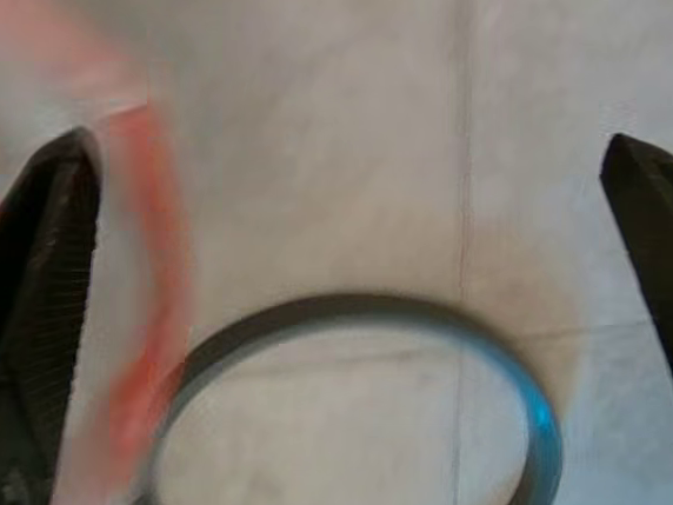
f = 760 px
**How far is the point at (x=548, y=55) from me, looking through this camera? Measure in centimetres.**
It's about 35.7 cm away.

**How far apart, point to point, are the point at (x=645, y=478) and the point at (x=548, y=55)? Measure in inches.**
It's about 12.1 in.

